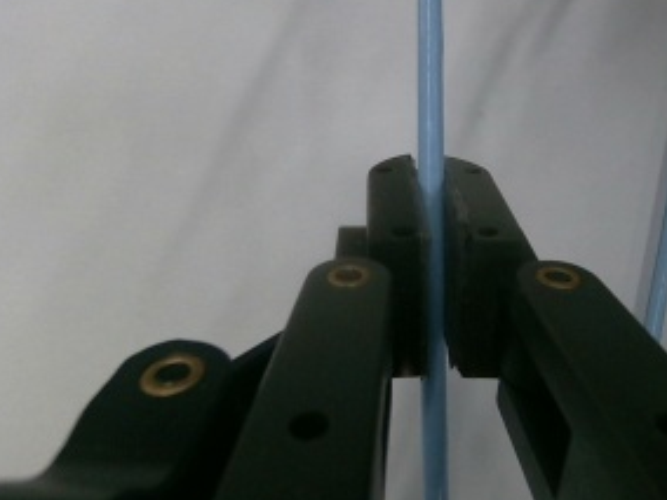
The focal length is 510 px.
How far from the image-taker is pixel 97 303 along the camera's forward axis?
0.145m

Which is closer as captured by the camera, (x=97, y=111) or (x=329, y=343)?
(x=329, y=343)

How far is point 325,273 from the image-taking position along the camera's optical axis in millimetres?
83

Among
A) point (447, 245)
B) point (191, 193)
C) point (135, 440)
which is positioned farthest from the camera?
point (191, 193)

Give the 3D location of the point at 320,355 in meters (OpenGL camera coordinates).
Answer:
(-0.001, -0.013, -0.065)

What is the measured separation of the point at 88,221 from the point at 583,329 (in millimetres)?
136

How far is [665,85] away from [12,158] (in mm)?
197

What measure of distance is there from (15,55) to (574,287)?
0.182 metres

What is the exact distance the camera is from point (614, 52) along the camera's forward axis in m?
0.148

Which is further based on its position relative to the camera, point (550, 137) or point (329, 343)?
point (550, 137)

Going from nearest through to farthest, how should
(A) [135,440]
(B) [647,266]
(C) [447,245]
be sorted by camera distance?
(A) [135,440]
(C) [447,245]
(B) [647,266]

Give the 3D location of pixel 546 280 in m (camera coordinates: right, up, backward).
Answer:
(0.033, -0.005, -0.076)

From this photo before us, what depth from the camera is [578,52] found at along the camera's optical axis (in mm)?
149

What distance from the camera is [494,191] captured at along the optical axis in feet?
0.329

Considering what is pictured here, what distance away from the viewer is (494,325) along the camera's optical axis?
0.084 metres

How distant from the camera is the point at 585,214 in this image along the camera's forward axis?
0.134 meters

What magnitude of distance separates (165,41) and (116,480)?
0.493 feet

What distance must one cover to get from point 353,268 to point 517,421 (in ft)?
0.117

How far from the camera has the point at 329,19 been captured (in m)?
0.164

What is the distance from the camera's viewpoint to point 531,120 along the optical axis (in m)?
0.145

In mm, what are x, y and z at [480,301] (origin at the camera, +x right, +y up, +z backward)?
(25, -9, -84)

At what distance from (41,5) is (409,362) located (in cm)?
17.2

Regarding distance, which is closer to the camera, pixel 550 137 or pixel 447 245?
pixel 447 245
